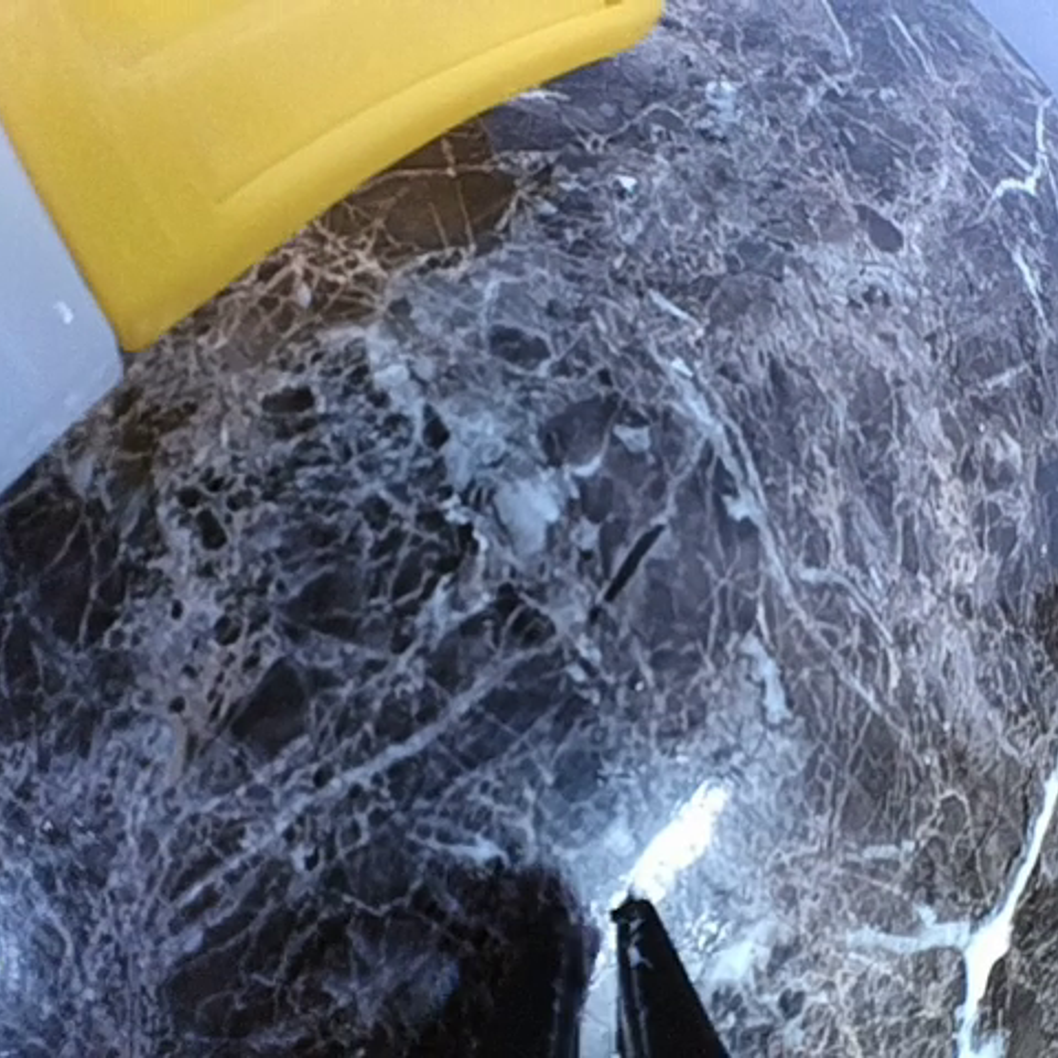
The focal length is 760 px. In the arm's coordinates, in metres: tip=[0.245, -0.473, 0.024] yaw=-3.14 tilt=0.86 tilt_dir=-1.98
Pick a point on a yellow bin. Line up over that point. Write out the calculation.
Yellow bin: pixel (181, 131)
Where the gripper would land: (575, 924)
Gap right in the picture ≈ -0.064 m
Gap up in the picture ≈ 0.081 m
Picture right, in the arm's axes = (cos(yaw), sin(yaw)) = (cos(-3.14), sin(-3.14)) = (-1.000, -0.002)
Picture up, in the arm's axes = (-sin(yaw), cos(yaw)) = (0.002, -1.000)
Move = gap right × picture right + gap up × picture up = -0.064 × (-1.000, -0.002) + 0.081 × (0.002, -1.000) = (0.064, -0.081) m
New position = tip + move = (0.245, -0.473) + (0.064, -0.081) = (0.309, -0.554) m
Distance to move = √(0.064² + (-0.081)²) = 0.103 m
Lined up before moving (within 0.02 m)? 0.103 ≥ 0.02, so no
